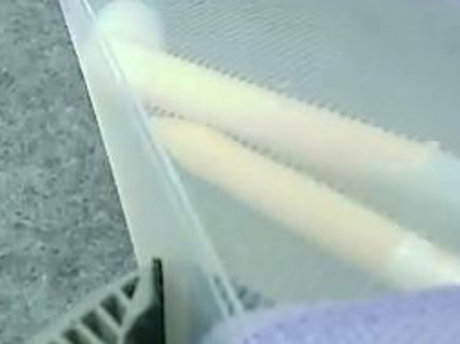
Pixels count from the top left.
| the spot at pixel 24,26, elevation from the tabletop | 0.00 m |
